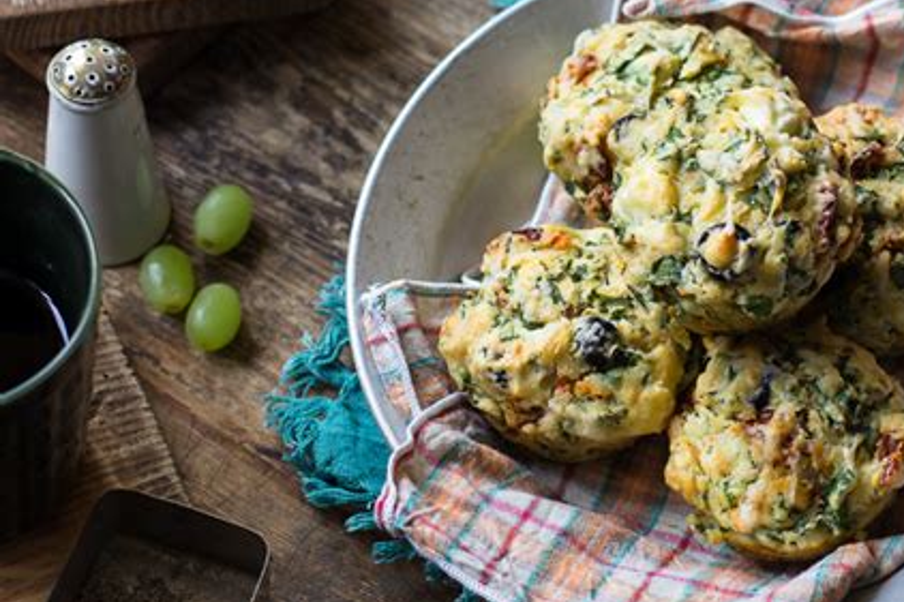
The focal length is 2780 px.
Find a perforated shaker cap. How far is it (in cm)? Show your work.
Location: (91, 73)
Edges: (46, 80), (136, 67)
Size in the image = √((136 − 46)² + (80 − 67)²) = 91 px
Physical size ≈ 2.7 cm
Distance = focal length × physical size ÷ size in the image = 2780 × 2.7 ÷ 91 = 82.5 cm
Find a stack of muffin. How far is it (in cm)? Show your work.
Location: (722, 286)
Edges: (555, 76), (890, 500)
Size in the image = √((890 − 555)² + (500 − 76)²) = 540 px
Physical size ≈ 15.3 cm
Distance = focal length × physical size ÷ size in the image = 2780 × 15.3 ÷ 540 = 78.8 cm
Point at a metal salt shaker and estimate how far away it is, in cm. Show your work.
Location: (106, 148)
Edges: (78, 41), (133, 260)
Size in the image = √((133 − 78)² + (260 − 41)²) = 226 px
Physical size ≈ 6.9 cm
Distance = focal length × physical size ÷ size in the image = 2780 × 6.9 ÷ 226 = 84.9 cm
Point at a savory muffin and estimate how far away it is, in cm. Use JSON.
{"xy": [791, 442], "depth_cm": 77.1}
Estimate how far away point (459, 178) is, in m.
0.87
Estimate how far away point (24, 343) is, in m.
0.80
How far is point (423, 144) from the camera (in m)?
0.86
